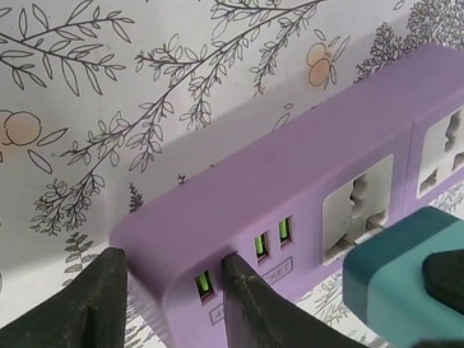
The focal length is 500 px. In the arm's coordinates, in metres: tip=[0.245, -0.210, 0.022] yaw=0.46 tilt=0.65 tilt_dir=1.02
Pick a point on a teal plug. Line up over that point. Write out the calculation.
Teal plug: pixel (399, 278)
Going straight down, the gripper lands at: (172, 261)
Offset right in the image ~ 0.058 m
Offset up in the image ~ -0.005 m
Image right, in the arm's axes = (cos(yaw), sin(yaw)) = (cos(0.46), sin(0.46)) = (0.896, 0.444)
Image up, in the arm's axes = (-sin(yaw), cos(yaw)) = (-0.444, 0.896)
Move = offset right * image right + offset up * image up = 0.058 * (0.896, 0.444) + (-0.005) * (-0.444, 0.896) = (0.054, 0.021) m
Target = tip + move = (0.245, -0.210) + (0.054, 0.021) = (0.299, -0.189) m
Distance to move = sqrt(0.054**2 + 0.021**2) = 0.058 m
Already lined up (within 0.02 m)? 0.058 >= 0.02, so no
